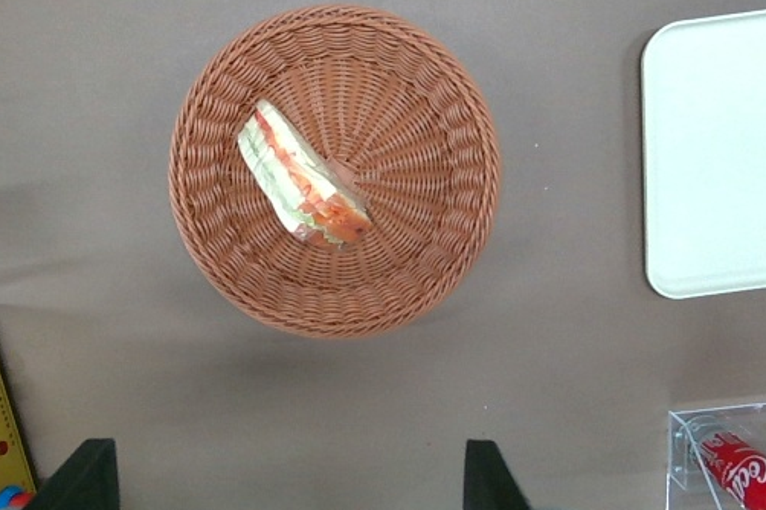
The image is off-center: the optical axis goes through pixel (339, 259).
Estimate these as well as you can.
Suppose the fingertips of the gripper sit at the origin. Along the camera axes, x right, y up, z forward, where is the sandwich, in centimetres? (-1.9, 12.2, 34.1)
